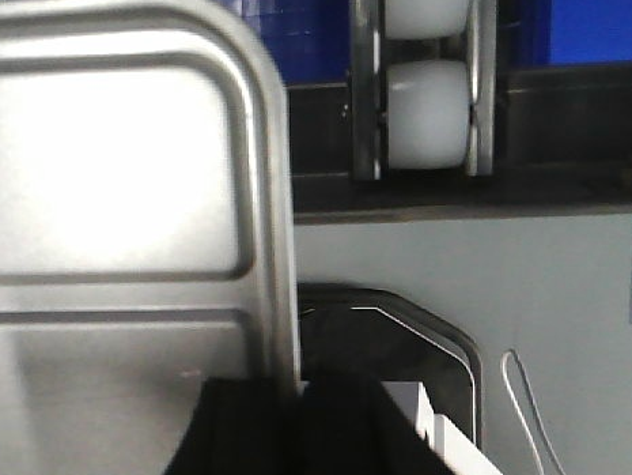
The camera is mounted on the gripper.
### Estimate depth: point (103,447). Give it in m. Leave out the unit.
0.130

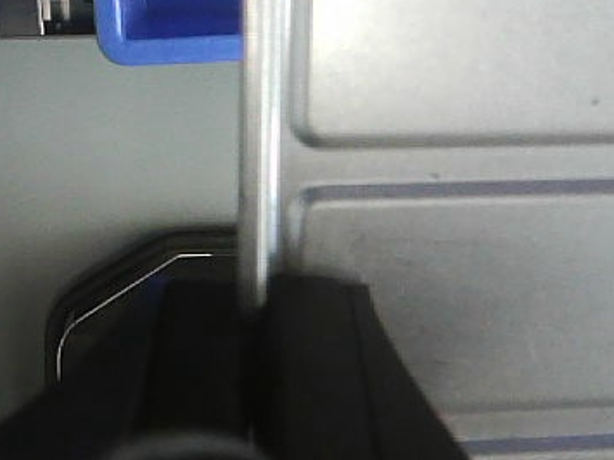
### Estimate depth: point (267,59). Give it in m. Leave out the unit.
0.111

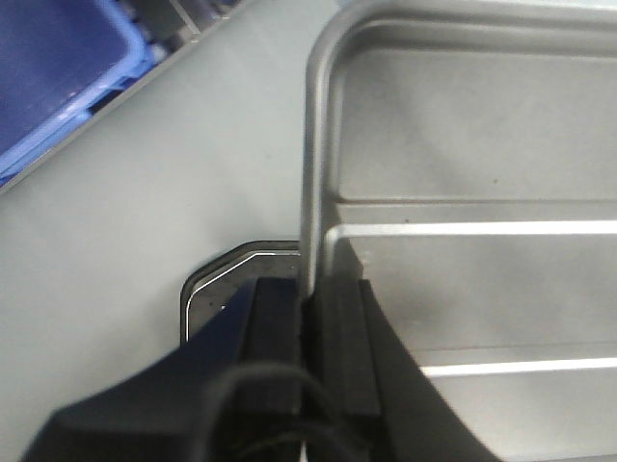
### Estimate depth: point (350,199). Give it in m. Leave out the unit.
0.138

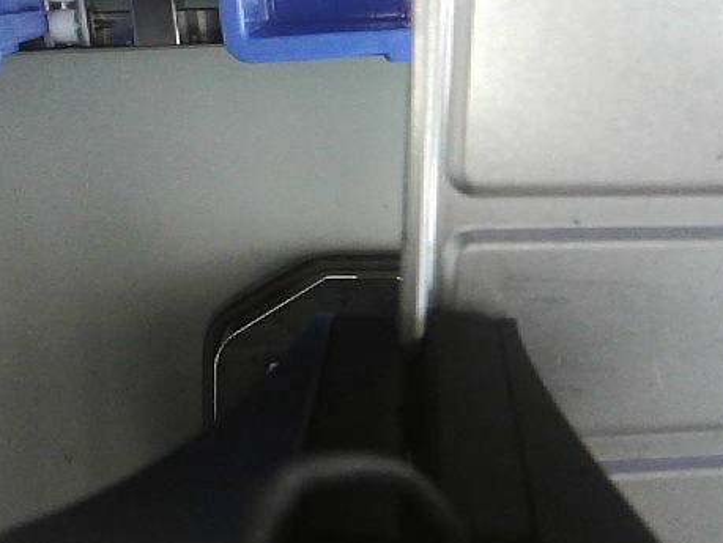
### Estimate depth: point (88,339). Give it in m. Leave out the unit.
0.953

